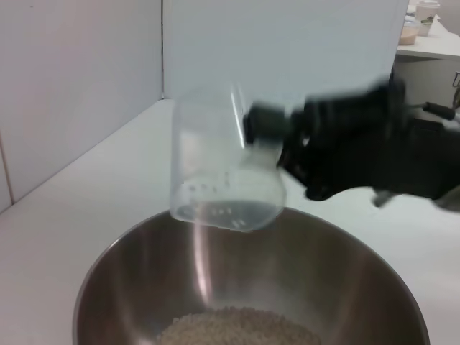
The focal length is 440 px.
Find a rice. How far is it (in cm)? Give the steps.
Position in the image: (237, 328)
Edge pixels: (169, 326), (302, 326)
Size in the image = 302 - 169 = 133 px
True size ≈ 11.0 cm
Depth = focal length × true size / size in the image = 440 × 11.0 / 133 = 36.4 cm
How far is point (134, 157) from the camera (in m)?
0.62
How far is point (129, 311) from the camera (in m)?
0.33
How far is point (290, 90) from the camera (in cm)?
75.7
